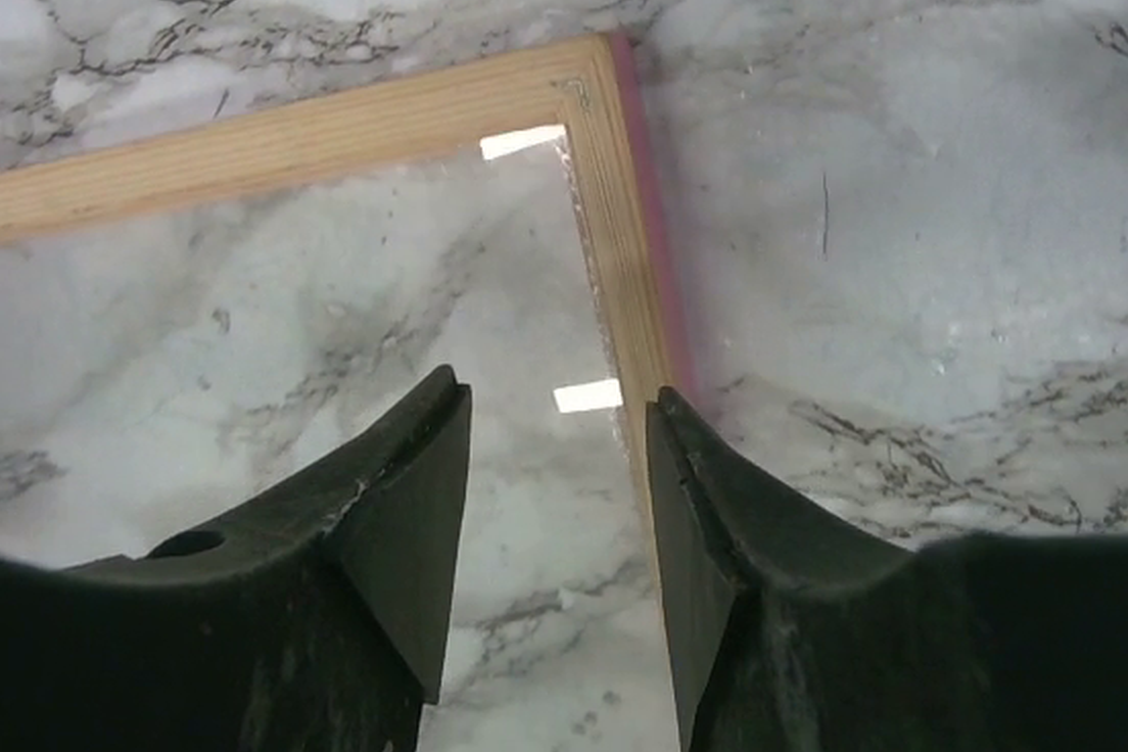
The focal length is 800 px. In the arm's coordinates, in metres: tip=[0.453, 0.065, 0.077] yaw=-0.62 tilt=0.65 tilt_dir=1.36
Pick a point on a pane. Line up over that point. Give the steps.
Pane: at (137, 374)
Going straight down, the gripper lands at: (625, 320)
Offset right in the image ≈ -0.165 m
Offset up in the image ≈ -0.033 m
Image right, in the arm's axes = (cos(yaw), sin(yaw)) = (cos(-0.62), sin(-0.62)) = (0.814, -0.581)
Image up, in the arm's axes = (-sin(yaw), cos(yaw)) = (0.581, 0.814)
Move = offset right * image right + offset up * image up = -0.165 * (0.814, -0.581) + (-0.033) * (0.581, 0.814) = (-0.153, 0.069) m
Target = tip + move = (0.453, 0.065) + (-0.153, 0.069) = (0.300, 0.134) m
Length of the move = sqrt((-0.153)^2 + 0.069^2) = 0.168 m
Lined up already (within 0.02 m)? 0.168 >= 0.02, so no
